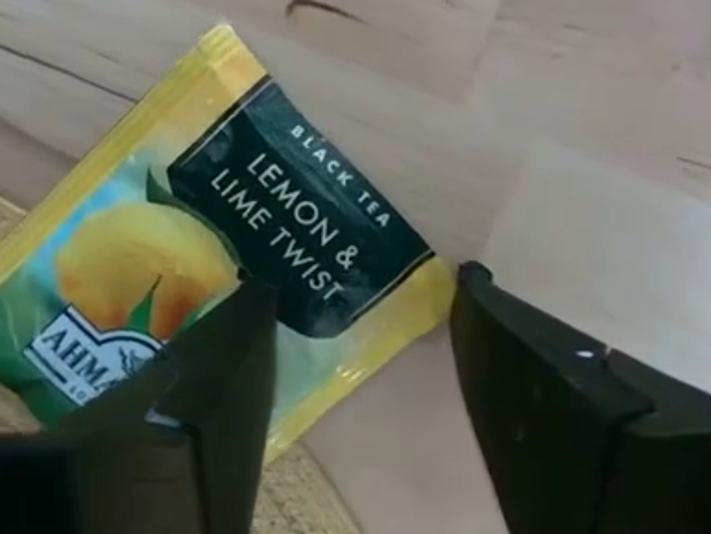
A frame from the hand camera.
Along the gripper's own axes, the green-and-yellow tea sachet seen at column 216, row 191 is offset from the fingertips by 2.9cm left, 2.0cm up and 0.7cm forward.
